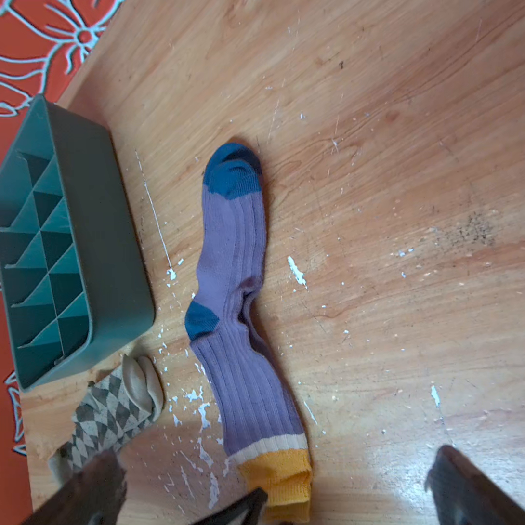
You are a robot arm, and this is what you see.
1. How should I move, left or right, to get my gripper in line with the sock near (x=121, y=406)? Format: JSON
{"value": "left"}
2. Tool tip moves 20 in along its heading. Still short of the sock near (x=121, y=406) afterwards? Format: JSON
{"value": false}
